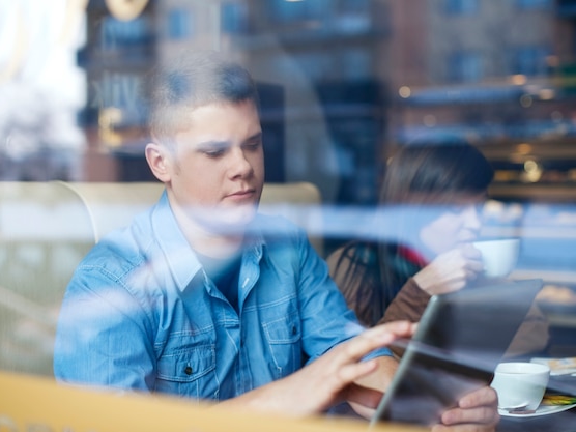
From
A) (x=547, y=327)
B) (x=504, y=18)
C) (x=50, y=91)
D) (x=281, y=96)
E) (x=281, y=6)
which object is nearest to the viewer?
(x=50, y=91)

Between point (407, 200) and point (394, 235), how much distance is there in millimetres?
97

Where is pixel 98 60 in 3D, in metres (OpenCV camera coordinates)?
(-0.42, -0.34, 1.81)

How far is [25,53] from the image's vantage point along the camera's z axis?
5.49 ft

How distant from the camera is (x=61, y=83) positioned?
5.71 ft

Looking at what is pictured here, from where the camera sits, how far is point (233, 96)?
1192 mm

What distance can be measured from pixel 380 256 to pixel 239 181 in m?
0.87

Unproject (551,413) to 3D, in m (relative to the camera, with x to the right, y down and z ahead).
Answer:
(0.40, 0.30, 1.23)

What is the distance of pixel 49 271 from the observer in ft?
4.68

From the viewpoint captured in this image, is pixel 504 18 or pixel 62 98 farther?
pixel 504 18

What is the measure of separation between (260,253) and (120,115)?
1.84ft

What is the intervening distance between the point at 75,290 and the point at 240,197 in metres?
0.30

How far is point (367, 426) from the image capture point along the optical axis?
0.83 meters

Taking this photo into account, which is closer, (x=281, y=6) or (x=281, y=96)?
(x=281, y=96)

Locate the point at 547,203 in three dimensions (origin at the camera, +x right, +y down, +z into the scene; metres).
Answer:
(1.76, -0.08, 5.56)

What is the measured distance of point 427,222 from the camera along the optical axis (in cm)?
185

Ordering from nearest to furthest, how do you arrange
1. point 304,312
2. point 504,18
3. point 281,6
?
point 304,312, point 281,6, point 504,18

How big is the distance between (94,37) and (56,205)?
1.44 ft

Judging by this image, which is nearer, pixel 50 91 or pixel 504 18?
pixel 50 91

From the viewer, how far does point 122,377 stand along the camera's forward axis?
107 centimetres

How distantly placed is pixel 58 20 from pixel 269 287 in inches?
29.0

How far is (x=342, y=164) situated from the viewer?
4313mm

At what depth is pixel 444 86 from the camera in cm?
830
